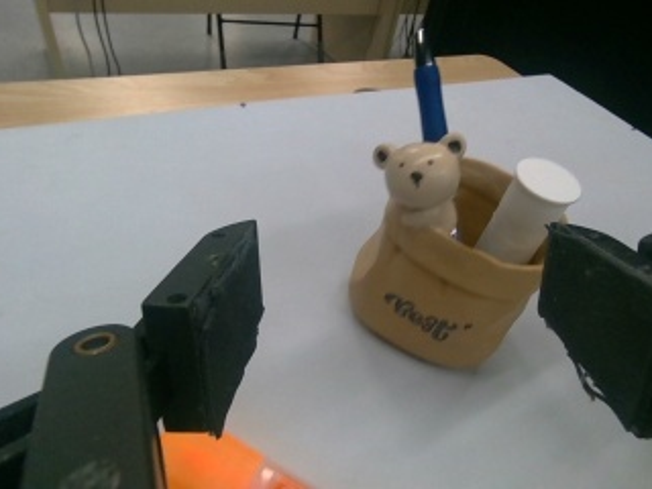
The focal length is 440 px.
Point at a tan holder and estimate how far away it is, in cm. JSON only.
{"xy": [439, 296], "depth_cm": 18.4}
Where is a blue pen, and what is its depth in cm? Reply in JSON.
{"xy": [426, 76], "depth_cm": 19.1}
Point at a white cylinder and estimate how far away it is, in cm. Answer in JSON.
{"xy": [545, 190], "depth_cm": 17.0}
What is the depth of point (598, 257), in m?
0.084
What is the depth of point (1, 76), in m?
1.499
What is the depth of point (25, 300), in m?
0.200
